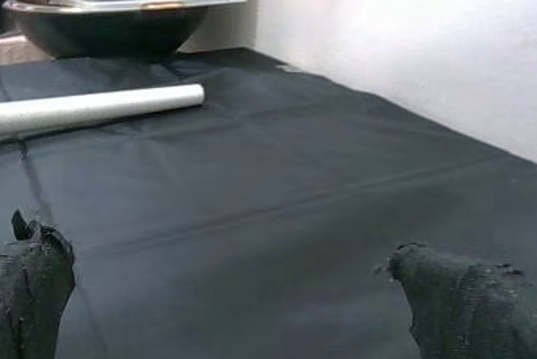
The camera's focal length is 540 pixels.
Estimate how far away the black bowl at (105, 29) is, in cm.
89.6
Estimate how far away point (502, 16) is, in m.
0.536
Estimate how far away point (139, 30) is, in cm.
85.5
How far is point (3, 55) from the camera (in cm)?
108.1
